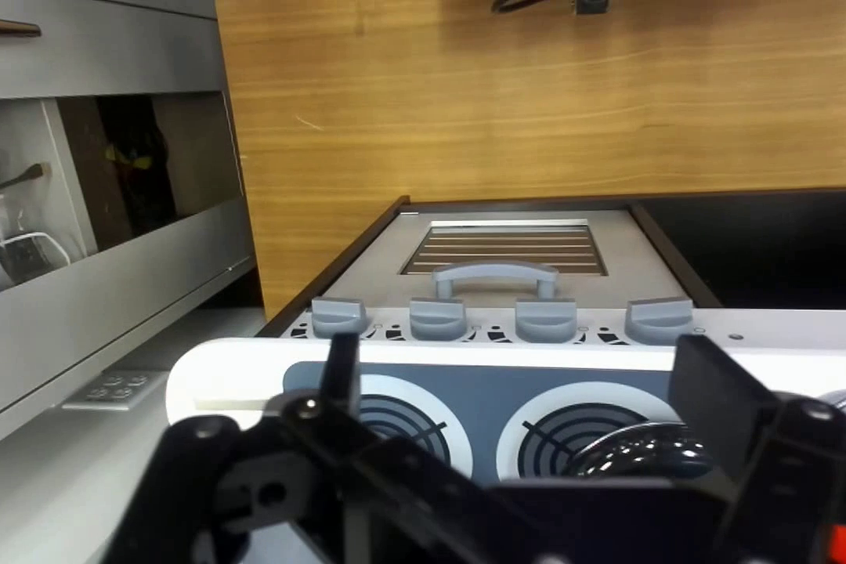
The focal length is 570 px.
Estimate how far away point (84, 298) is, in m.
0.697
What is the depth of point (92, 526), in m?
0.625
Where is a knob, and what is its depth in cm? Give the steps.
Position in the image: (657, 318)
Edge pixels: (625, 321), (692, 321)
Size in pixels = 692 - 625 = 67 px
Physical size: about 4.1 cm
Depth = focal length * physical size / size in pixels = 570 * 4.1 / 67 = 34.9 cm
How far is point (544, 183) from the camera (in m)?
0.793
